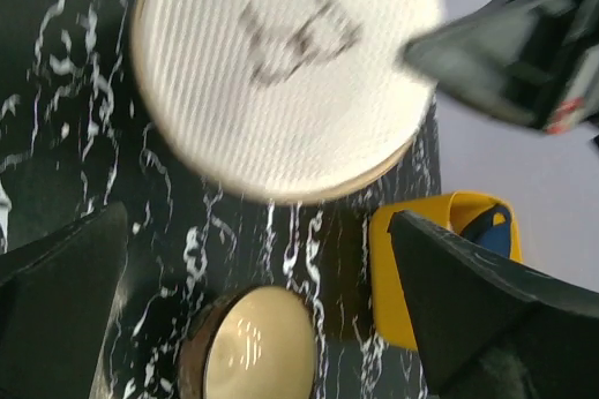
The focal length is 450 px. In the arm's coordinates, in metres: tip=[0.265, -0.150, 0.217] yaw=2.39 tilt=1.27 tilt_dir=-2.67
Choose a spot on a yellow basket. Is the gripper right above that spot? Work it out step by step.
Yellow basket: at (446, 213)
Where the gripper would land: (19, 243)
Offset right in the image ~ 0.415 m
Offset up in the image ~ 0.055 m
Image right, in the arm's axes = (cos(yaw), sin(yaw)) = (cos(2.39), sin(2.39)) = (-0.731, 0.683)
Image up, in the arm's axes = (-sin(yaw), cos(yaw)) = (-0.683, -0.731)
Move = offset right * image right + offset up * image up = 0.415 * (-0.731, 0.683) + 0.055 * (-0.683, -0.731) = (-0.341, 0.243) m
Goal = tip + move = (0.265, -0.150) + (-0.341, 0.243) = (-0.076, 0.093) m
Distance to move = sqrt((-0.341)**2 + 0.243**2) = 0.419 m
Lined up (within 0.02 m)? 0.419 >= 0.02, so no
